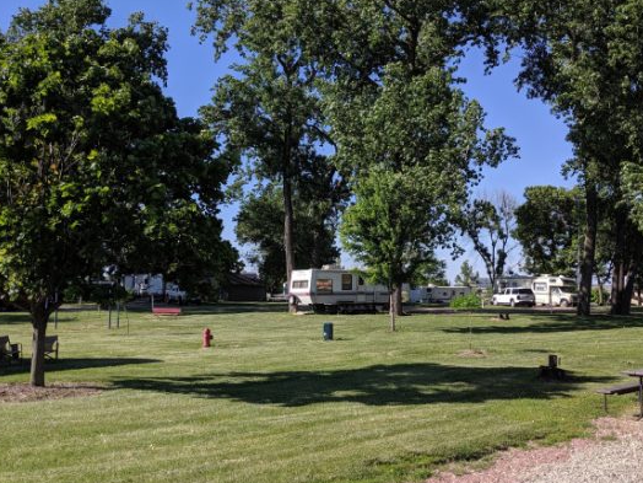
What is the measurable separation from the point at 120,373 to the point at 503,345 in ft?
36.9

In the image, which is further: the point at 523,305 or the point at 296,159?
the point at 523,305

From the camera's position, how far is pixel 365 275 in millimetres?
28028

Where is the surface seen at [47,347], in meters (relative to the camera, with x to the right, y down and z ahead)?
(-6.59, 2.54, 16.83)

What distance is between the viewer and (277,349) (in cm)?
1998

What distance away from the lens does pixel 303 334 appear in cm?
2573

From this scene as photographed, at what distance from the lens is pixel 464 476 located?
691 cm

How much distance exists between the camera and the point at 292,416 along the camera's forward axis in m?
9.88

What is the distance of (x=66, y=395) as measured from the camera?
38.5 feet

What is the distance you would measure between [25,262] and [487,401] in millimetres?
7505

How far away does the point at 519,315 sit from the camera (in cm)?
4143

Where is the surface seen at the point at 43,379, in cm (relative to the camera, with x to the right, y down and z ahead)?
(-494, 244, 1245)

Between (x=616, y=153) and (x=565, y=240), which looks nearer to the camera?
(x=616, y=153)

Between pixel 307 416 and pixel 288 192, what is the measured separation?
36.3 metres

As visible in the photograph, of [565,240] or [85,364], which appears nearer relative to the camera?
[85,364]

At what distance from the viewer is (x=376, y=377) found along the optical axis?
1400 cm

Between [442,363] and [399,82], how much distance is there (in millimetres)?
18304

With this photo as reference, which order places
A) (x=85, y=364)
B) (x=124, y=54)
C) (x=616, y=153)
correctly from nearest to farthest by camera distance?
(x=124, y=54) → (x=85, y=364) → (x=616, y=153)

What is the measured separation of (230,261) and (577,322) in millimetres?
25295

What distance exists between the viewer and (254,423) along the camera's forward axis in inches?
369

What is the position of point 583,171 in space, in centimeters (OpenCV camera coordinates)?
(1375, -367, 3616)

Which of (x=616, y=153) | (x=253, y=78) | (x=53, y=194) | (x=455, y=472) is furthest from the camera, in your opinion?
(x=253, y=78)

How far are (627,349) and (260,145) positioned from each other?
97.4 feet
